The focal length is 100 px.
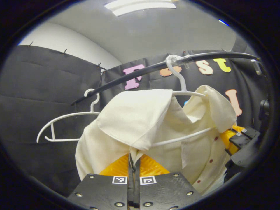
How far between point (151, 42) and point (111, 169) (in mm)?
2447

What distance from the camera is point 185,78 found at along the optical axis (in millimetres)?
821

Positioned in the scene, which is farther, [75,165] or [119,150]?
[75,165]

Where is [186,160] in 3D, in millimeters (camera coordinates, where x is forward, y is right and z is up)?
(157, 110, -142)

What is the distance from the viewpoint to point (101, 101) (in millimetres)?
1119

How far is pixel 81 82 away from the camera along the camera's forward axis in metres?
0.959

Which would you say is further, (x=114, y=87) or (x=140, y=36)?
(x=140, y=36)

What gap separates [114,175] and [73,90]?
42.01 inches

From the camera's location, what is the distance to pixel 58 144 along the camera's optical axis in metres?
0.487

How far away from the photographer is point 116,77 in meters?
1.210

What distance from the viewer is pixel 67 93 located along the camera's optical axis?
0.741 metres

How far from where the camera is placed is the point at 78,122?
0.764 metres

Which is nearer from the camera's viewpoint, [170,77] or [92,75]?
[170,77]

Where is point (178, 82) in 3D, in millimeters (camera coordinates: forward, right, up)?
(872, 395, 257)

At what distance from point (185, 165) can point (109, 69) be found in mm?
1536

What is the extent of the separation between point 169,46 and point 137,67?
1450 mm

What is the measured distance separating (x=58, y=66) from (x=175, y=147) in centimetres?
128.4

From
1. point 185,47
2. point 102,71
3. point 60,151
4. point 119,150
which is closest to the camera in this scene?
point 119,150

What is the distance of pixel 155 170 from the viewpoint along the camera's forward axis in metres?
0.084

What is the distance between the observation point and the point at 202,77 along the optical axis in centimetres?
74.1

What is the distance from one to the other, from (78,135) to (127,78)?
83.7 cm

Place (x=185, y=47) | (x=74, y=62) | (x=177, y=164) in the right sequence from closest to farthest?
(x=177, y=164) → (x=74, y=62) → (x=185, y=47)

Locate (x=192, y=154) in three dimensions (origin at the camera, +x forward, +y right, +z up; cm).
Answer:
(15.9, 12.4, -12.8)
